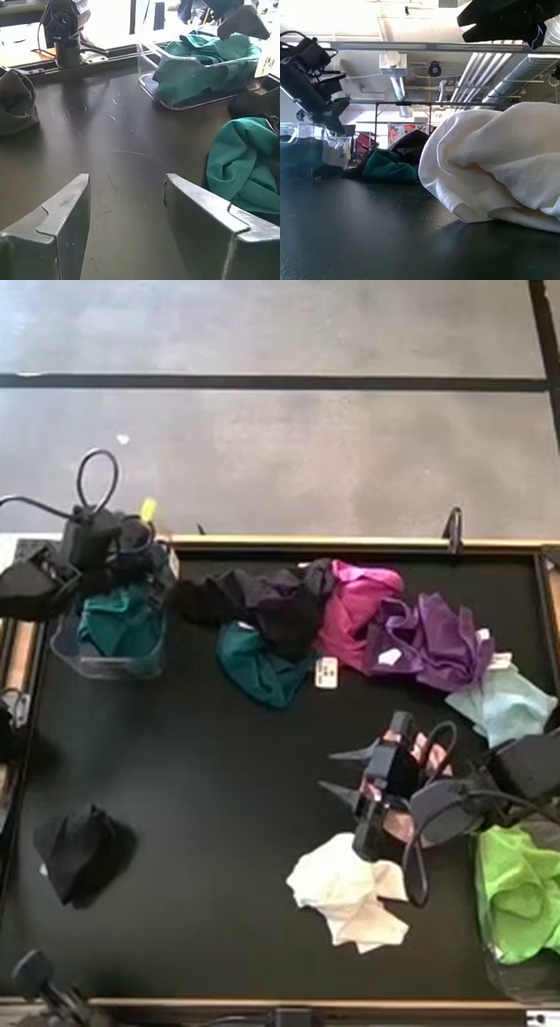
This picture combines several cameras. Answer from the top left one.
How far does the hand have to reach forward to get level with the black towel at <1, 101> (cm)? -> 28.9 cm or so.
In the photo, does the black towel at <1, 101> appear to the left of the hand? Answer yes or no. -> Yes.
